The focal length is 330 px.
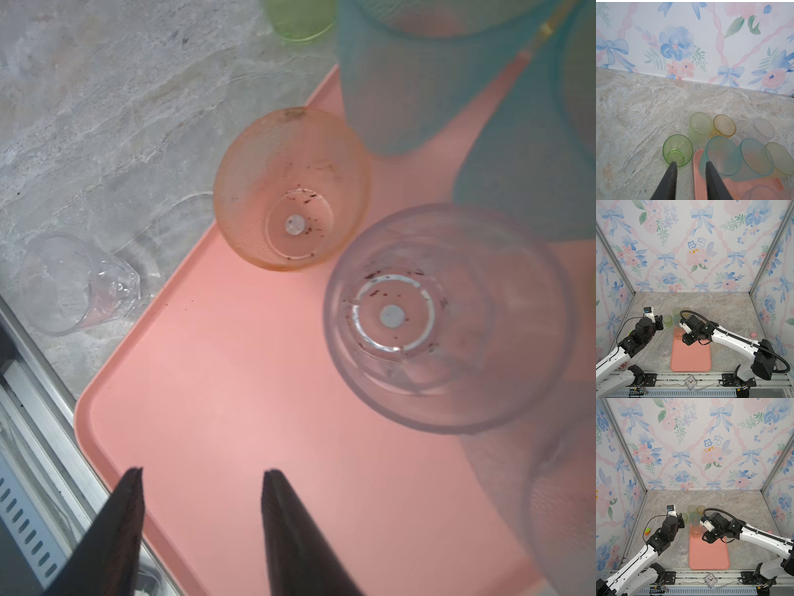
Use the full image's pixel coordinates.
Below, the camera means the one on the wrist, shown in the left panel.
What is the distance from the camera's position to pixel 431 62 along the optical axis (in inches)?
5.29

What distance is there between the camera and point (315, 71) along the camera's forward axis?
24.9cm

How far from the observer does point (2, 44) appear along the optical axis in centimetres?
26.6

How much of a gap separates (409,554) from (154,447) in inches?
7.18

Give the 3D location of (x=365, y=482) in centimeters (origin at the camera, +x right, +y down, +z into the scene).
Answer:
(4.0, 11.2, 23.7)

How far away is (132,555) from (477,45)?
0.573 feet

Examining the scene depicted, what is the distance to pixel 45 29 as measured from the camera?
0.862 feet

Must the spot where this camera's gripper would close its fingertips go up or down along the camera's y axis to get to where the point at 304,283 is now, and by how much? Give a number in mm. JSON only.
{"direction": "up", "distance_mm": 60}

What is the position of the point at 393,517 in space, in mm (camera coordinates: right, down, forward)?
(56, 130, 236)

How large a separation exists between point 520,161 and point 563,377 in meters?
0.073

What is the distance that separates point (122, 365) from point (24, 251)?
0.483 feet

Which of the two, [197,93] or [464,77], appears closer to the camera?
[464,77]

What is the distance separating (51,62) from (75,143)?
8.1 centimetres

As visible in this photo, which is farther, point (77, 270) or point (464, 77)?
point (77, 270)

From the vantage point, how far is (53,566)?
249 millimetres

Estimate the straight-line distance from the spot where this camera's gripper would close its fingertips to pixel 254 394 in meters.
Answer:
0.153

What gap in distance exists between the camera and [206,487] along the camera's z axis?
24.2 cm

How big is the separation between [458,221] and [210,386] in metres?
0.179

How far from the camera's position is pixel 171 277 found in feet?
0.776

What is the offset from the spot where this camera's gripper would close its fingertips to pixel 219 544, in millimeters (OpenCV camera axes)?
(-31, 120, 150)

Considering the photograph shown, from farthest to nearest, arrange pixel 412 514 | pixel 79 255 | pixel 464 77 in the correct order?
pixel 79 255
pixel 412 514
pixel 464 77

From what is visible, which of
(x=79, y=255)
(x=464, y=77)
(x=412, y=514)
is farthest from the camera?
(x=79, y=255)

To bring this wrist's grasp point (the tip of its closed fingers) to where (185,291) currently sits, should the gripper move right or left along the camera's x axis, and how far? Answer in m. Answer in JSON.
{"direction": "left", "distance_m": 0.060}

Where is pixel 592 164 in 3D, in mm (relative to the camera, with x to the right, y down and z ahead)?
(80, -36, 124)

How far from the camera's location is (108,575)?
0.055 m

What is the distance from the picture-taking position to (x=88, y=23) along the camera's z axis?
0.260 meters

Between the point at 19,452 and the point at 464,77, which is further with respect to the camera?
the point at 19,452
